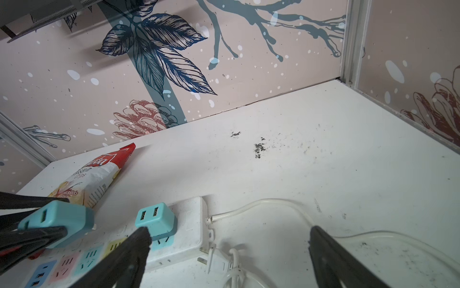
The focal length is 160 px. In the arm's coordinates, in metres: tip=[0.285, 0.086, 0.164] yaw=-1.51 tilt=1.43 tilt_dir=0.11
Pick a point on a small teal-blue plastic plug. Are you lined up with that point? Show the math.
Small teal-blue plastic plug: at (60, 213)
Where the gripper would land if it went straight down: below the picture
Gap right in the picture ≈ -0.177 m
Gap up in the picture ≈ 0.046 m
Picture right, in the arm's axes = (cos(yaw), sin(yaw)) = (cos(-1.51), sin(-1.51)) = (0.061, -0.998)
Picture up, in the arm's axes = (-sin(yaw), cos(yaw)) = (0.998, 0.061)
Move = gap right * picture right + gap up * picture up = -0.177 * (0.061, -0.998) + 0.046 * (0.998, 0.061) = (0.035, 0.179) m
New position = tip + move = (0.285, 0.086) + (0.035, 0.179) = (0.320, 0.265) m
Distance to move = sqrt(0.035^2 + 0.179^2) = 0.182 m
Lined up (within 0.02 m)? 0.182 >= 0.02, so no
